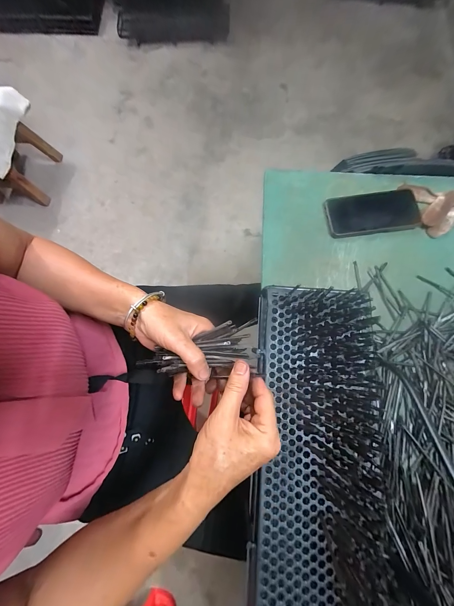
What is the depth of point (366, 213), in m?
0.423
